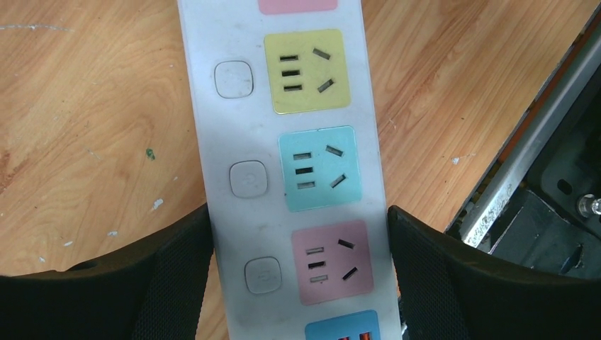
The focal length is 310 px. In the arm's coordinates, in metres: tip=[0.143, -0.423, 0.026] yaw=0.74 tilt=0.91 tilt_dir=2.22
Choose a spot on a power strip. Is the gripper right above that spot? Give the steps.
Power strip: at (276, 51)
Where the gripper would land: (304, 211)
Offset right in the picture ≈ -0.016 m
Offset up in the picture ≈ 0.067 m
Picture right, in the arm's axes = (cos(yaw), sin(yaw)) = (cos(0.74), sin(0.74)) = (0.738, 0.674)
Picture up, in the arm's axes = (-sin(yaw), cos(yaw)) = (-0.674, 0.738)
Move = offset right × picture right + offset up × picture up = -0.016 × (0.738, 0.674) + 0.067 × (-0.674, 0.738) = (-0.057, 0.039) m
New position = tip + move = (0.143, -0.423) + (-0.057, 0.039) = (0.086, -0.384) m
Length of the move = √((-0.057)² + 0.039²) = 0.069 m
Lined up (within 0.02 m)? 0.069 ≥ 0.02, so no
